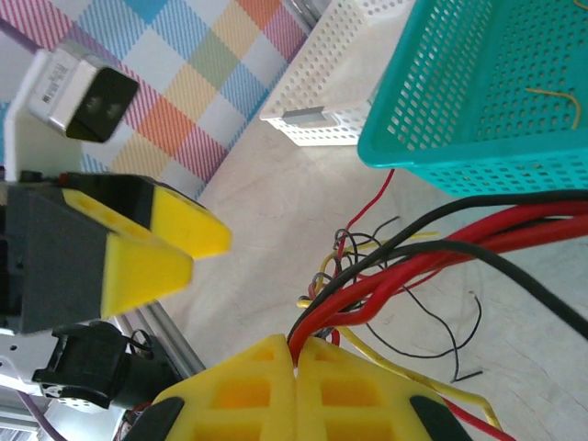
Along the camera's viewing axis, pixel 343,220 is 427 mm out.
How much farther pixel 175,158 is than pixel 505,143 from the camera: 534 mm.
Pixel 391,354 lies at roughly 305 mm from the camera.
